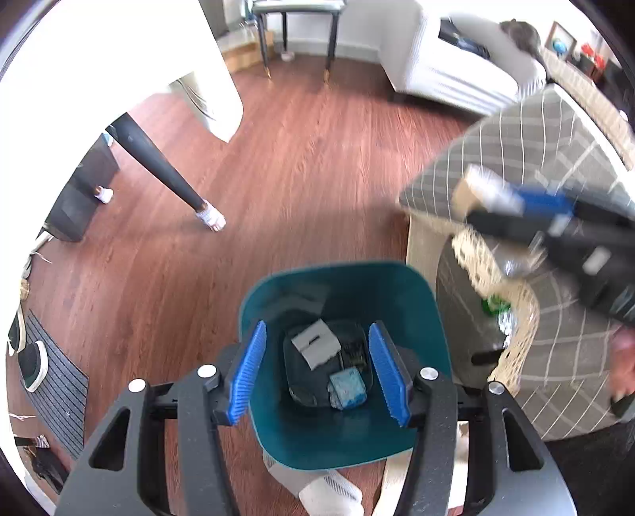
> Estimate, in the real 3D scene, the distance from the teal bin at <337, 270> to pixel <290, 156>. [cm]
56.7 cm
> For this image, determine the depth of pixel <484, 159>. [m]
Pixel <484, 159> sits about 0.291 m away.
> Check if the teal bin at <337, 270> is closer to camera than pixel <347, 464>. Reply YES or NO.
NO
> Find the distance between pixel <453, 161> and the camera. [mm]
I'd estimate 359 mm.
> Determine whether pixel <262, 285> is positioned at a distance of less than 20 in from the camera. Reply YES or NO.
YES
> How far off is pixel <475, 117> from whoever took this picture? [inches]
The depth is 37.0 in.
